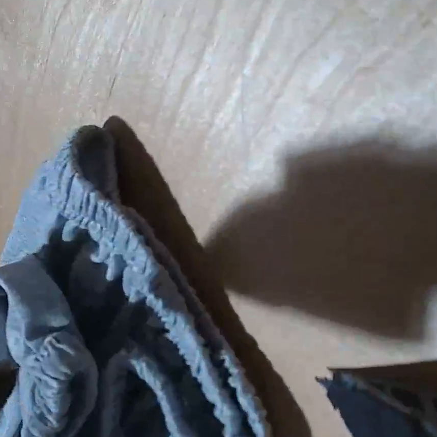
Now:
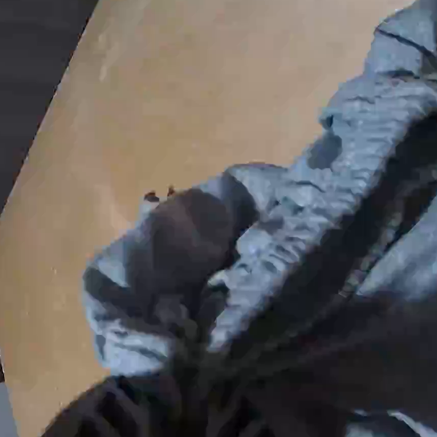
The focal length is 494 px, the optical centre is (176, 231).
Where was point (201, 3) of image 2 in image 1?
out of view
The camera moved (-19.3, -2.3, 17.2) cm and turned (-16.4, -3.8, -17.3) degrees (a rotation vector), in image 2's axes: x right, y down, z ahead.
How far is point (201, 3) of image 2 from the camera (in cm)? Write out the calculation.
Same point in image 1: out of view, so can't triangulate
Estimated depth ≈ 24.8 cm
